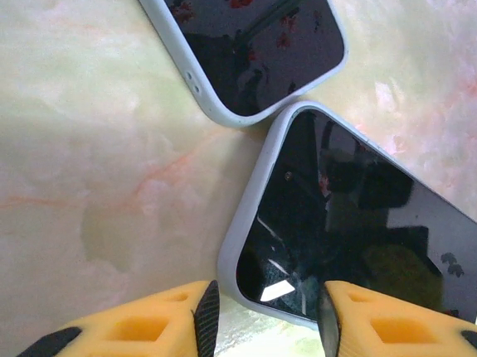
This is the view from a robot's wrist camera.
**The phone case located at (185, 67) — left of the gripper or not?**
yes

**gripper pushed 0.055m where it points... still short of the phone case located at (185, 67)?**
no

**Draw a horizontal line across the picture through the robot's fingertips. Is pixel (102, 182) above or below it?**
above

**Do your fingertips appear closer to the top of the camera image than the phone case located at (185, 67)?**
no

